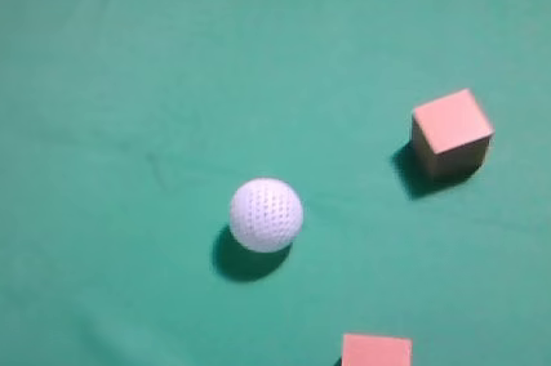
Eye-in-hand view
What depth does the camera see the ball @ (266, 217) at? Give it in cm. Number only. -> 33.0
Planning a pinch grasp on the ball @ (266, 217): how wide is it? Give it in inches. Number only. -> 1.6
